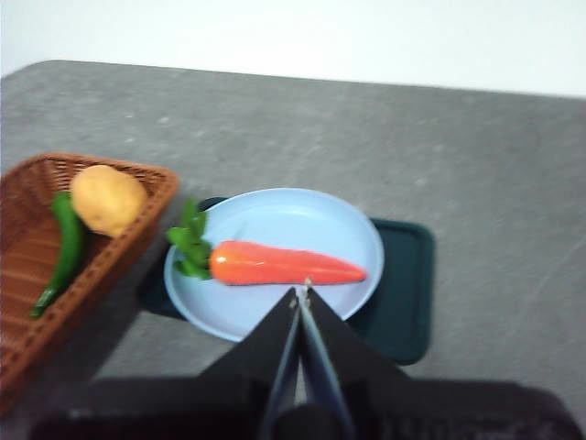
Of the carrot at 287,264 and the point at 561,211, the one in front from the camera's view is the carrot at 287,264.
The distance from the camera to the point at 500,167 exceeds that to the potato at 108,199 by five inches.
Comparing how far the dark tray at 406,303 and the blue plate at 343,228 are from the camera, the farther is the blue plate.
Ranking the green vegetable at 70,242 and the point at 134,93 by depth, the farther comes out as the point at 134,93.
The depth of the point at 287,137 is twenty-four inches.
